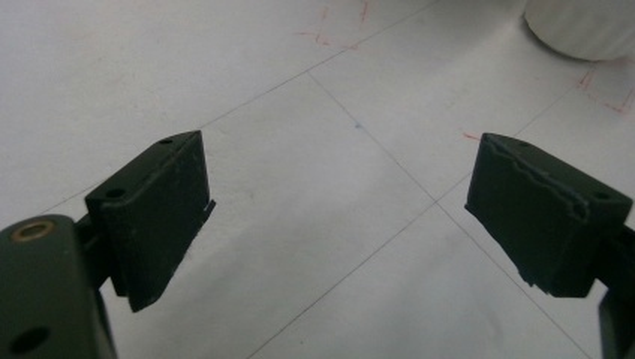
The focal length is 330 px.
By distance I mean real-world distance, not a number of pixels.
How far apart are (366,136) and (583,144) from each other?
0.106 m

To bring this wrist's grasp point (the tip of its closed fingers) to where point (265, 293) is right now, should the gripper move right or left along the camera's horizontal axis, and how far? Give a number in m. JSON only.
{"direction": "left", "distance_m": 0.024}

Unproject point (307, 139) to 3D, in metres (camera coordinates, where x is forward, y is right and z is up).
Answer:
(0.153, -0.005, 0.019)

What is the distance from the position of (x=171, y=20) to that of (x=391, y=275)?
181mm

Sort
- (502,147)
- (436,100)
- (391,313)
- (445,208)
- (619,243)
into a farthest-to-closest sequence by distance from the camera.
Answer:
(436,100) > (445,208) > (391,313) > (502,147) > (619,243)

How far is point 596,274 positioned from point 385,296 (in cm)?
7.0

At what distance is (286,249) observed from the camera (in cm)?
12.9

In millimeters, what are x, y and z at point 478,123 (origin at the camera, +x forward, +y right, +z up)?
(162, 81, 28)

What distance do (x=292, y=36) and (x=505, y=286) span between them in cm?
16.2

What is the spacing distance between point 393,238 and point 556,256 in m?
0.069

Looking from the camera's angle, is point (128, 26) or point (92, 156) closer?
point (92, 156)

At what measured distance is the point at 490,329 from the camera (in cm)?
11.9

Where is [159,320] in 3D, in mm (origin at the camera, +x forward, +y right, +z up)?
(114, -56, -50)

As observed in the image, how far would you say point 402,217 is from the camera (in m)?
0.138

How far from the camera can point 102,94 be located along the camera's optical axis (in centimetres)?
15.8

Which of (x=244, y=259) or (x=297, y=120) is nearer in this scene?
(x=244, y=259)

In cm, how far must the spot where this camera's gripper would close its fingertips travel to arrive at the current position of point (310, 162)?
4.1

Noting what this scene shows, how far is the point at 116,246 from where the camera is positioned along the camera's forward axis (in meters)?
0.066

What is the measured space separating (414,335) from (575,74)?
17.1cm

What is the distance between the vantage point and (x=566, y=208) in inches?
2.52

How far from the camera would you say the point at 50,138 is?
0.145m

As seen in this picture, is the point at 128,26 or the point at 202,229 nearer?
the point at 202,229

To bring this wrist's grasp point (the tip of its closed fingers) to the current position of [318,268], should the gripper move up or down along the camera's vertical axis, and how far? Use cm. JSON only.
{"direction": "down", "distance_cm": 3.9}

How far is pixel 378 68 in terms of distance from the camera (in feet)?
0.577

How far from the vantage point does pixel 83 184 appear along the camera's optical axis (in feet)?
0.446

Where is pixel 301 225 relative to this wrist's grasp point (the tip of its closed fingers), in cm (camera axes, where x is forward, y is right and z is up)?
(2.6, -1.1, -2.3)

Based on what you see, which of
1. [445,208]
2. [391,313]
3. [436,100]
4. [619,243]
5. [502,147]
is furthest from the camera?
[436,100]
